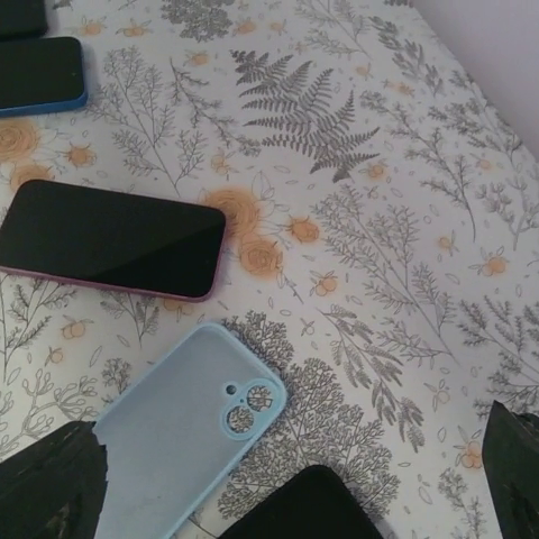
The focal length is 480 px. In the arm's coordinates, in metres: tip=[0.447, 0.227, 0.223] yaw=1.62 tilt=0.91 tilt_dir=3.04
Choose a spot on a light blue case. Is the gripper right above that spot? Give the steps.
Light blue case: at (177, 429)
Spot straight below the gripper: (241, 487)
Gap right in the image ~ -0.040 m
Gap up in the image ~ 0.032 m
Image right, in the arm's axes = (cos(yaw), sin(yaw)) = (cos(1.62), sin(1.62)) = (-0.049, 0.999)
Image up, in the arm's axes = (-sin(yaw), cos(yaw)) = (-0.999, -0.049)
Move = gap right * image right + gap up * image up = -0.040 * (-0.049, 0.999) + 0.032 * (-0.999, -0.049) = (-0.030, -0.042) m
New position = tip + move = (0.447, 0.227) + (-0.030, -0.042) = (0.417, 0.185) m
Distance to move = sqrt((-0.030)**2 + (-0.042)**2) = 0.052 m
Lined up (within 0.02 m)? 0.052 >= 0.02, so no
